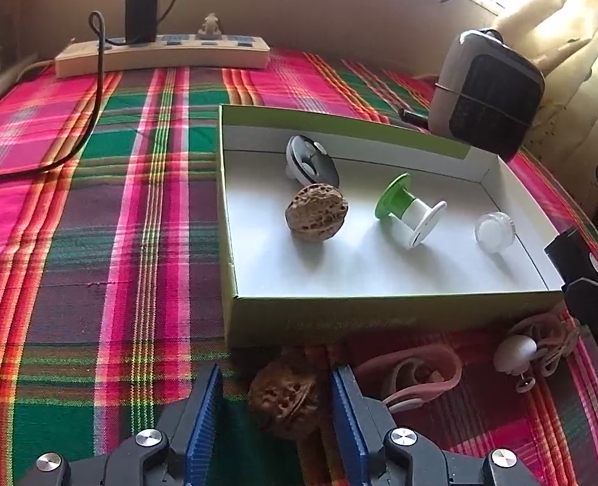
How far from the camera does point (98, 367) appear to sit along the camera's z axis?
111mm

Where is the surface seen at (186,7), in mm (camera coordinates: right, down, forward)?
(-159, -368, 417)

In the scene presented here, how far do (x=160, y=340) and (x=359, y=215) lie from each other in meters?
0.134

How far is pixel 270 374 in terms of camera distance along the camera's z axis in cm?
11.2

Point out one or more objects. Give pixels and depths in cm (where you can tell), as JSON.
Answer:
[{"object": "cord", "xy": [516, 353]}, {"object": "black round disc", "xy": [309, 162], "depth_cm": 19.9}, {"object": "small clear jar", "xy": [494, 231]}, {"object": "green-sided box", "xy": [358, 317], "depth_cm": 12.7}, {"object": "power strip", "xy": [162, 52], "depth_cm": 32.1}, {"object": "walnut", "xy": [317, 211], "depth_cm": 16.3}]

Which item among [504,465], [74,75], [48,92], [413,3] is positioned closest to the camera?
[504,465]

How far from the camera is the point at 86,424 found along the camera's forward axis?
9.4cm

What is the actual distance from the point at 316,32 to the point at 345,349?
0.523 meters

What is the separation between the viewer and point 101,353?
115mm

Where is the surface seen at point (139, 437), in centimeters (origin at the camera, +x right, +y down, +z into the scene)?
(-3.9, 4.8, 6.9)

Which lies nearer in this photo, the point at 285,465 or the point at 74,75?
the point at 285,465

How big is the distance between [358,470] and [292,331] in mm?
63

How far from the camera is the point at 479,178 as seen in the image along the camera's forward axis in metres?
0.283

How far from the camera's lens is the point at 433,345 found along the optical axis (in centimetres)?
13.4

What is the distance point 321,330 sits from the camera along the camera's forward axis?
5.06 inches

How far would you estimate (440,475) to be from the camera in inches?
2.31

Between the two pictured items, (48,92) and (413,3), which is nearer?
(48,92)

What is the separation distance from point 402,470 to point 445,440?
0.247 feet
